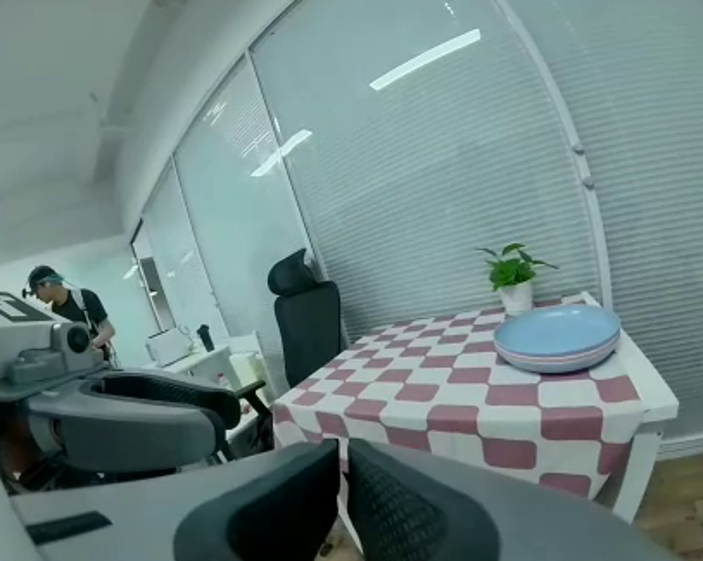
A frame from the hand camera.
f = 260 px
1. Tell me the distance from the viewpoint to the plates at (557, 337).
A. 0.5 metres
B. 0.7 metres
A
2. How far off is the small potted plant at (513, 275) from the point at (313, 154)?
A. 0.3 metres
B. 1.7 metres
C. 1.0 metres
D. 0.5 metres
C
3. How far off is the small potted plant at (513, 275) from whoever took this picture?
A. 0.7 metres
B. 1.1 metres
A
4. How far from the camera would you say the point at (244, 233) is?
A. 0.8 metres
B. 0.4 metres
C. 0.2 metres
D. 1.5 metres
D
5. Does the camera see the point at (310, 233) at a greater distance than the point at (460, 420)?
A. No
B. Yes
B
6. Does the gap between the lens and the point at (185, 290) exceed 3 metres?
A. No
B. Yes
A
